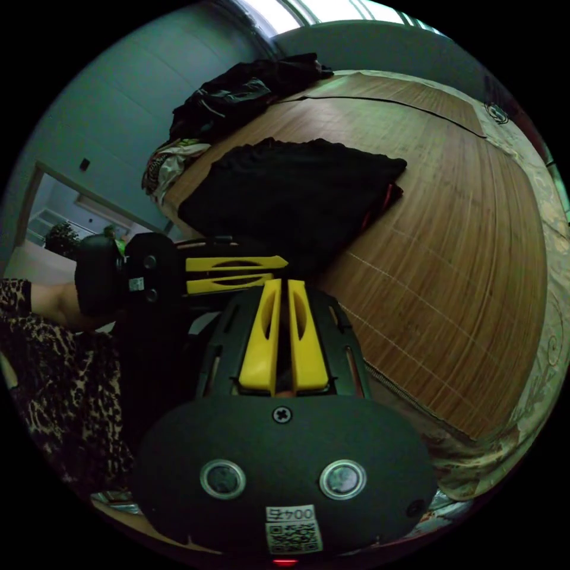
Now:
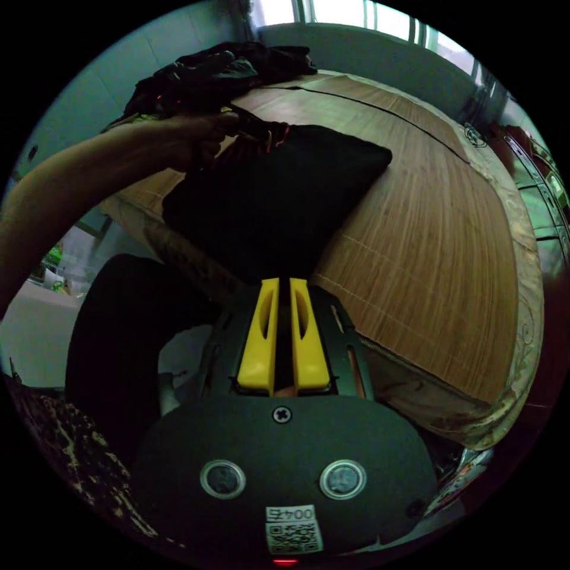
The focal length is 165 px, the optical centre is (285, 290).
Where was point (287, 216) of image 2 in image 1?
[246, 216]
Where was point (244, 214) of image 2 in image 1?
[226, 217]
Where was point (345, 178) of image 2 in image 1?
[295, 179]
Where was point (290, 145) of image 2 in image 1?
[269, 160]
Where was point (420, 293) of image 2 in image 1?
[349, 266]
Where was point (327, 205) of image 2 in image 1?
[272, 204]
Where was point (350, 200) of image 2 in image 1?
[292, 196]
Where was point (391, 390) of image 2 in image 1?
hidden
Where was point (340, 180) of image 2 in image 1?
[290, 182]
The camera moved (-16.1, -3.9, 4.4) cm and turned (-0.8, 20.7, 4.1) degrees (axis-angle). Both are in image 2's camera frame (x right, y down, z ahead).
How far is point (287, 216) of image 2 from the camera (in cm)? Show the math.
In image 1: (246, 216)
Lens distortion: small
With the camera's turn undone = (246, 216) rotated by (0.8, -20.7, -4.1) degrees = (166, 205)
Parallax in x = 166 - 287 = -121 px
Pixels from centre = 166 - 285 = -119 px
Depth = (focal length × move right - pixels from centre × move ahead) / parallax = (165 × (-16.1) - (-119) × 4.4) / (-121) = (-2656.5 - (-523.6)) / (-121) = -2132.9 / (-121) = 17.6 cm
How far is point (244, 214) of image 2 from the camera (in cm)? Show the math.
In image 1: (226, 217)
Lens distortion: too large to triangulate
Depth ≈ 17.2 cm
